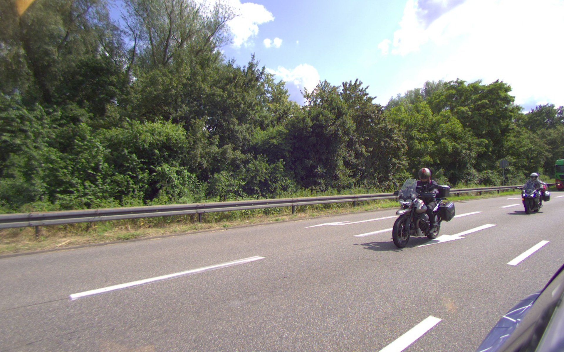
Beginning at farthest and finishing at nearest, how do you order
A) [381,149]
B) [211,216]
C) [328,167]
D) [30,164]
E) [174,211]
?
[381,149], [328,167], [30,164], [211,216], [174,211]

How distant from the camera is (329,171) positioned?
18210 mm

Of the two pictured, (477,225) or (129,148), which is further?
(129,148)

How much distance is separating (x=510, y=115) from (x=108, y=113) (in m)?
44.5

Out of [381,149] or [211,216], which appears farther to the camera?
[381,149]

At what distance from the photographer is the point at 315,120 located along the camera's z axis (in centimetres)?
1696

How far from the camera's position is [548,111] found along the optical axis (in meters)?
57.0

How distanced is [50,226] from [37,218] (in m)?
1.23

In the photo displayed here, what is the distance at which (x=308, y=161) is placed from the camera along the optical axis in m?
16.4

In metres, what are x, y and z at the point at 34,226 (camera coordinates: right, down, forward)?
(-5.63, 1.19, 6.73)

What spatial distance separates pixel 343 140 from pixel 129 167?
13.7 m

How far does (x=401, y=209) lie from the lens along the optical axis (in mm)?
6272

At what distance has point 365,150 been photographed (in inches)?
802

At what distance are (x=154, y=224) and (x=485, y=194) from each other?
976 inches

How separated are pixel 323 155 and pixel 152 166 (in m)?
9.52

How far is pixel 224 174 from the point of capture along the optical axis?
14.5 m

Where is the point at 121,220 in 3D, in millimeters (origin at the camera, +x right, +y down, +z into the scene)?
(-4585, 1350, 8531)

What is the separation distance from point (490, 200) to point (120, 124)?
2265 cm

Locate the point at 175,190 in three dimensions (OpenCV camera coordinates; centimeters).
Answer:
(-432, 73, 1230)

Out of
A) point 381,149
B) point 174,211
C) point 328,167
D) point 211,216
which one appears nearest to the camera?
point 174,211

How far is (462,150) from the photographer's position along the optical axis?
3024 centimetres

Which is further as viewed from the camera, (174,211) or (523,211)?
(523,211)

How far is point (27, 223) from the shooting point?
6.68 m
